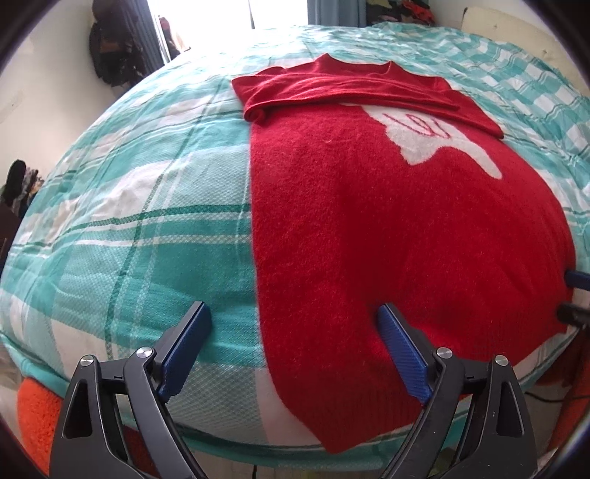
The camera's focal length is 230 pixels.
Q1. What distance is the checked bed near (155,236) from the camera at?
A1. 13.4 centimeters

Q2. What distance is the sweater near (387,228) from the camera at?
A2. 11.7 centimeters

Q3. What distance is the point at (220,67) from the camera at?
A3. 38.3 centimeters

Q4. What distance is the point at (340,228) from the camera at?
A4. 11.8 centimeters

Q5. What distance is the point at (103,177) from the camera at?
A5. 21.2 centimeters

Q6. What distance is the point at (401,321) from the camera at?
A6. 8.6 centimeters

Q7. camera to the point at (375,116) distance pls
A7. 19.2 centimeters

